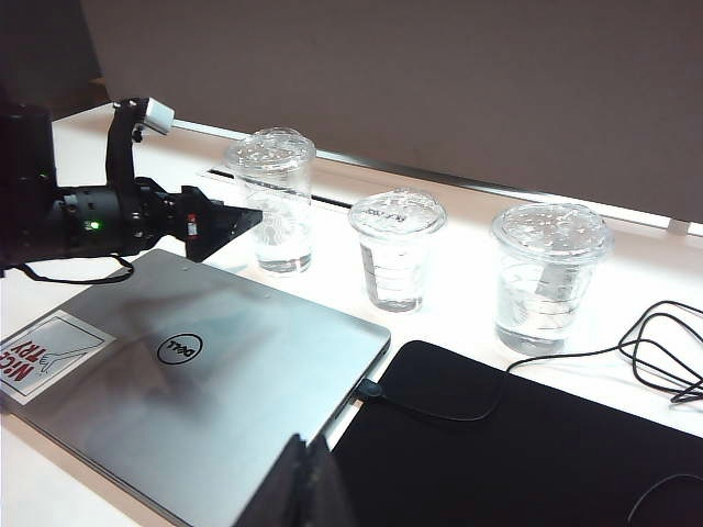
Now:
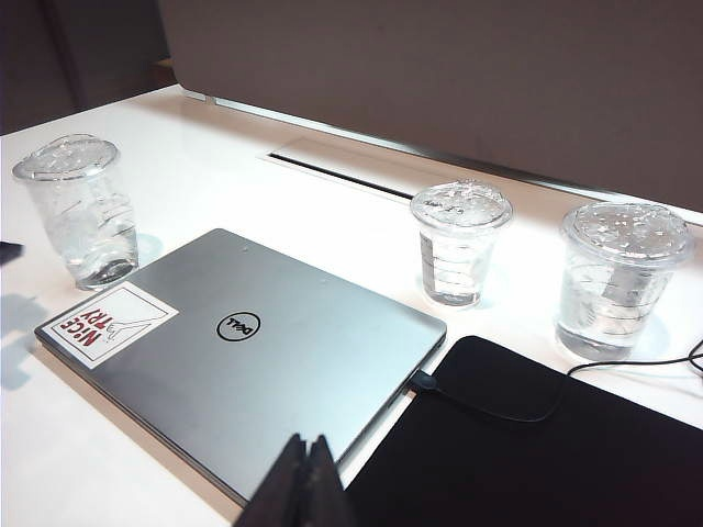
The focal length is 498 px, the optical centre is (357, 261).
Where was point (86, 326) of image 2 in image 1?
[17, 360]
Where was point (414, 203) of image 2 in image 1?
[352, 213]
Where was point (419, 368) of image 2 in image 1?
[364, 376]
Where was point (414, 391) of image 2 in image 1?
[361, 400]
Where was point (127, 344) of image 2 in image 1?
[62, 375]
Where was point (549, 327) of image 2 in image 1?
[489, 326]
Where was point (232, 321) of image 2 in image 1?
[172, 344]
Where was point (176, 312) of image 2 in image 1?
[113, 339]
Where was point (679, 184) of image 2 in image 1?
[602, 183]
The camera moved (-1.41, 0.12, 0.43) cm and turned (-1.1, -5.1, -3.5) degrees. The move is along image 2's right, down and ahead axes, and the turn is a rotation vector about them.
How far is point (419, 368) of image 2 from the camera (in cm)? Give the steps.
Match in image 1: (364, 376)
Lens distortion: small
With the camera's turn undone = (364, 376) rotated by (1.1, 5.1, 3.5) degrees = (402, 368)
Shift in x = 402 - 419 = -17 px
Pixels from centre = 402 - 357 = 45 px
Depth = (focal length * move right - pixels from centre * move ahead) / shift = (498 * (-1.41) - 45 * 0.43) / (-17) = (-702.18 - 19.35) / (-17) = -721.53 / (-17) = 42.4 cm
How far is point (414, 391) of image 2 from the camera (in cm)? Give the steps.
Match in image 1: (361, 400)
Lens distortion: small
With the camera's turn undone = (361, 400) rotated by (1.1, 5.1, 3.5) degrees = (397, 392)
Shift in x = 397 - 414 = -17 px
Pixels from centre = 397 - 357 = 40 px
Depth = (focal length * move right - pixels from centre * move ahead) / shift = (498 * (-1.41) - 40 * 0.43) / (-17) = (-702.18 - 17.2) / (-17) = -719.38 / (-17) = 42.3 cm
